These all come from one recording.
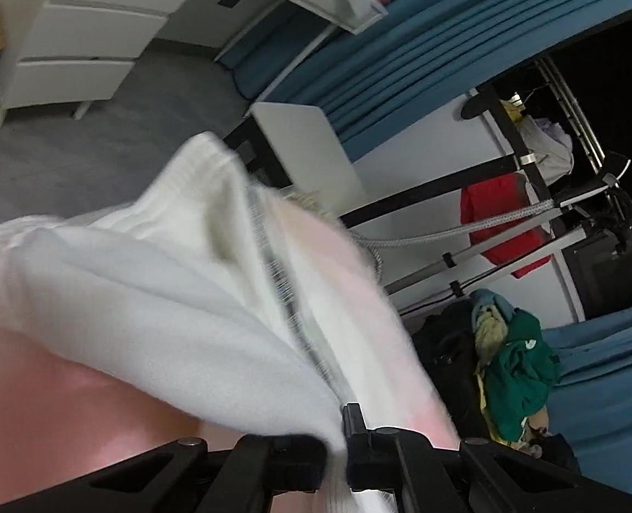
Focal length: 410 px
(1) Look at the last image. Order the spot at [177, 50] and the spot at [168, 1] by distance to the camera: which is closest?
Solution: the spot at [168, 1]
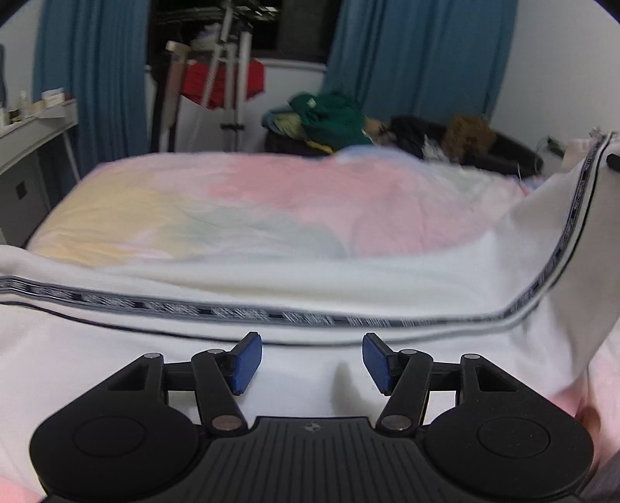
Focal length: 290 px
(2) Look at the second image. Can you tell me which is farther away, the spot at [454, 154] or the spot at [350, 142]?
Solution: the spot at [454, 154]
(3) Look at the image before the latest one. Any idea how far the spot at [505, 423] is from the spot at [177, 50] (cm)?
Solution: about 206 cm
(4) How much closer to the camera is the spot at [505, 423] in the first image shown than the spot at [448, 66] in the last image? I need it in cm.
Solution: 23 cm
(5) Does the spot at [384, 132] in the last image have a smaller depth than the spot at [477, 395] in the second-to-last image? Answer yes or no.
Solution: no
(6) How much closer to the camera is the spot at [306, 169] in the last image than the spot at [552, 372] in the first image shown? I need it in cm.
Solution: 82 cm
